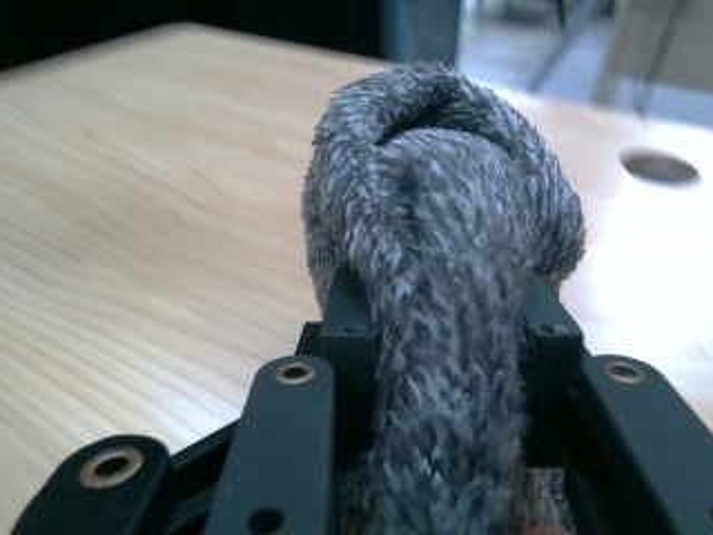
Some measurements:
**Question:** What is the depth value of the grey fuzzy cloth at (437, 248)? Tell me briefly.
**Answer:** Close to 79 millimeters.

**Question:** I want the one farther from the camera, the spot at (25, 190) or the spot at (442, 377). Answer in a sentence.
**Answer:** The spot at (25, 190) lies farther out.

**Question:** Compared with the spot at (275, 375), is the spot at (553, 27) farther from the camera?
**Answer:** Yep

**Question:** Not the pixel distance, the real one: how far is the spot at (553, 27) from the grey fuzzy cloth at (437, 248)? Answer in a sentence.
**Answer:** I'd say 3289 millimeters.

